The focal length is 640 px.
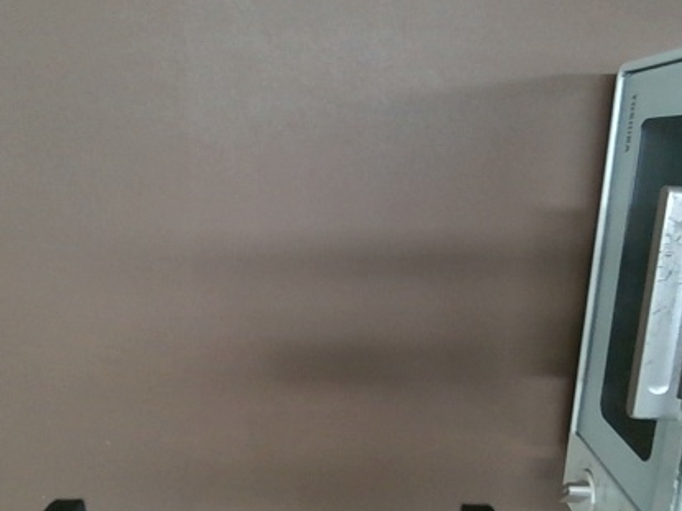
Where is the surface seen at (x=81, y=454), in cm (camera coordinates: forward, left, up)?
(58.0, 24.5, -18.8)

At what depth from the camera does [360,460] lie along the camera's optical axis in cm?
57.9

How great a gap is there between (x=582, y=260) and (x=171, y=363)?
1.219 feet

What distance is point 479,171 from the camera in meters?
0.533

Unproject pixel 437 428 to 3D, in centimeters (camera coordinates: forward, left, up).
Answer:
(57.3, -8.8, -15.8)

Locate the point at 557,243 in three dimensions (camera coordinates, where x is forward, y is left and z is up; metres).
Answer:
(0.543, -0.184, 0.009)

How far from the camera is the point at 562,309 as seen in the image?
0.553 metres

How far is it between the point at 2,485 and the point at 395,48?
1.769 ft

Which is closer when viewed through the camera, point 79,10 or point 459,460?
point 79,10

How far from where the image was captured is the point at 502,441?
57.4 cm

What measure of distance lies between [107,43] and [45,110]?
7.8cm

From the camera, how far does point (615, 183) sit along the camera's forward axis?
1.617 ft

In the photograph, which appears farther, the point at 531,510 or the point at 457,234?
the point at 531,510

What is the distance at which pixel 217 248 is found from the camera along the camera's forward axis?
21.49 inches

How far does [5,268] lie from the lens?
55.0 cm

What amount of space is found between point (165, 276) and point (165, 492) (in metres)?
0.210

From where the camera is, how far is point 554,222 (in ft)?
1.771

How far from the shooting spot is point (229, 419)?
22.57 inches

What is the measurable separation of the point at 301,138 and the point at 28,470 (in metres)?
0.405

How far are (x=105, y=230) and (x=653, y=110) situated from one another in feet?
1.428

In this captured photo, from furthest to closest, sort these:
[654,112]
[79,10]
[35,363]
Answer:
[35,363], [79,10], [654,112]

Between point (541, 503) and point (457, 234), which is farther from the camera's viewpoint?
point (541, 503)

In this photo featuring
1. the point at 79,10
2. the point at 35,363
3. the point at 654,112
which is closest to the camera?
the point at 654,112
